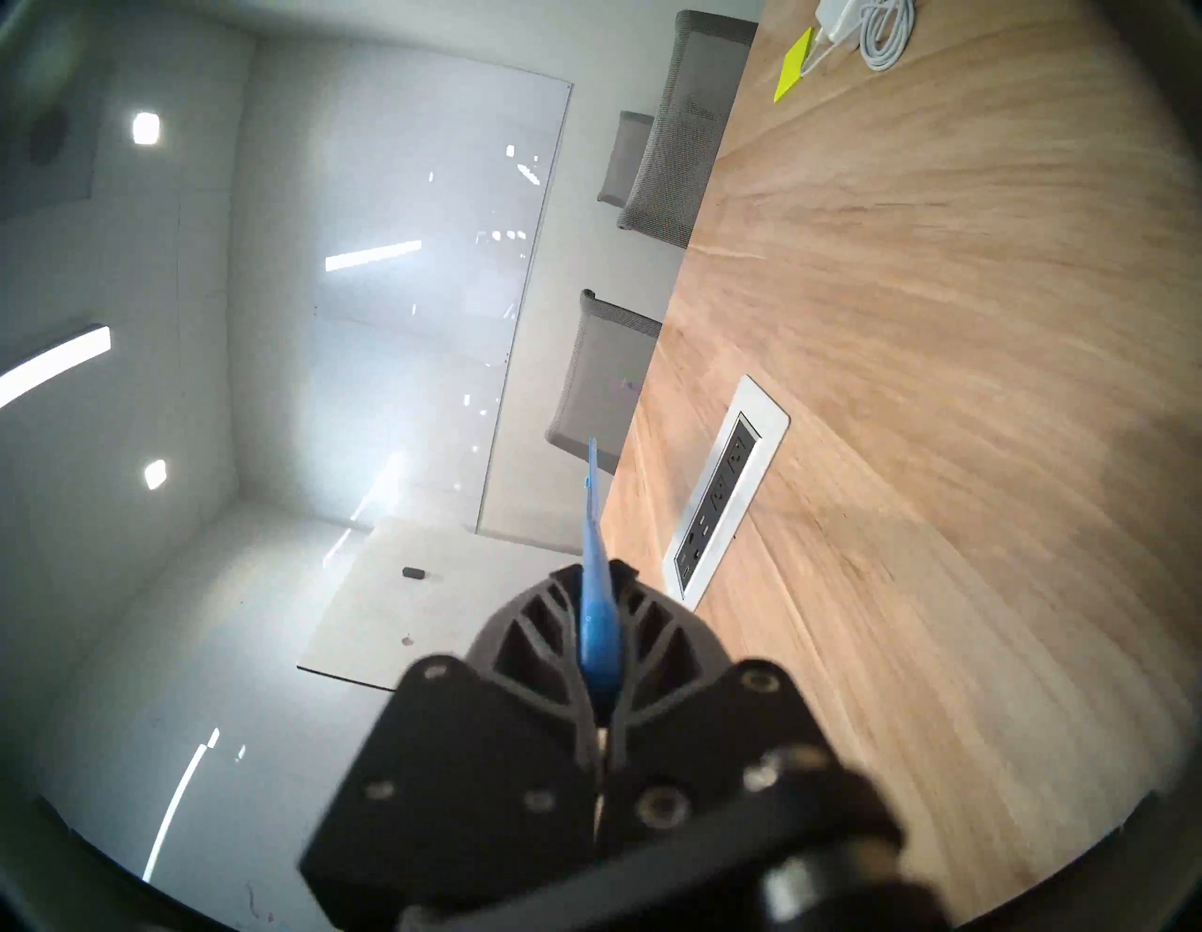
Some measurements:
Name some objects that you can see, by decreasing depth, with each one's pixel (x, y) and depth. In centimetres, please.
- whiteboard: [388, 201], 234.0 cm
- gray mesh chair: [632, 136], 208.6 cm
- gray mesh chair: [613, 347], 108.9 cm
- gray mesh chair: [710, 53], 76.3 cm
- yellow sticky note: [794, 60], 47.3 cm
- power outlet panel: [753, 427], 40.0 cm

